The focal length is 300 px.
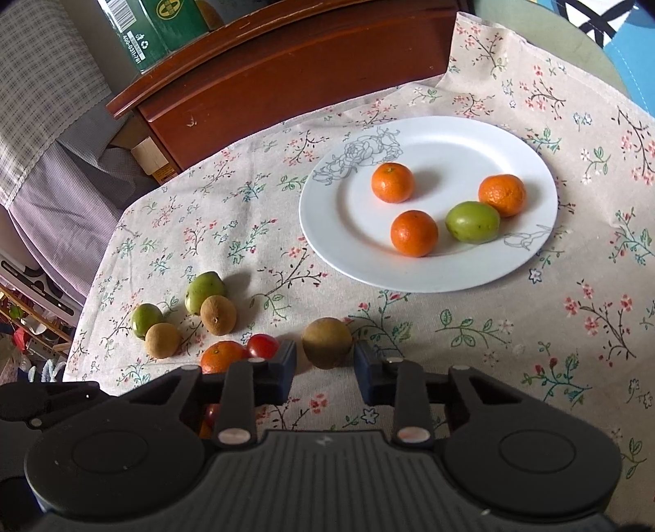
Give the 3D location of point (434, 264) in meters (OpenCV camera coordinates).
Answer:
(0.068, -0.007, 0.178)

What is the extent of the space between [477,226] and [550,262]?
0.187 feet

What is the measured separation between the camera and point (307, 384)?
17.2cm

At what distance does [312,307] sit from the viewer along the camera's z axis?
0.670ft

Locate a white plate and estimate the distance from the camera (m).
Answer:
[451, 143], 0.248 m

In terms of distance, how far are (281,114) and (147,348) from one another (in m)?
0.316

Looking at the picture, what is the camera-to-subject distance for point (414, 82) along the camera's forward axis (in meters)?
0.316

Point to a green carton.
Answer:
[159, 25]

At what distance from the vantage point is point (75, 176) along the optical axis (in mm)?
423

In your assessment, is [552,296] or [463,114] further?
[463,114]

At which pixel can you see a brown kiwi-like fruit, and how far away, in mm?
[326, 341], 142 mm

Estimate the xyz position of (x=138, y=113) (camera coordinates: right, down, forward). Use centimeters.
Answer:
(-26.0, -22.7, 32.7)

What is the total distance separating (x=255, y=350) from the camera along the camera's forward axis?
0.177 m

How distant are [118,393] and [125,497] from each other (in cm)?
24.8

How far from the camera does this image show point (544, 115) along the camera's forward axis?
20.1 cm

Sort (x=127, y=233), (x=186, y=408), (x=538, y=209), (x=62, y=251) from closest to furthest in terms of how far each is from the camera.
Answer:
1. (x=186, y=408)
2. (x=538, y=209)
3. (x=127, y=233)
4. (x=62, y=251)

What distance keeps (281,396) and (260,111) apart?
0.362 meters

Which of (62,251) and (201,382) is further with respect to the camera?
(62,251)

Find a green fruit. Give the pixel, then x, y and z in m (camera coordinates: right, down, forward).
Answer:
(473, 221), at (0.090, -0.032, 0.166)

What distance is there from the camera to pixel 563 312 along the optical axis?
13.8 cm

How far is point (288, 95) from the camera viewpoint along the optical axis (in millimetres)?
335
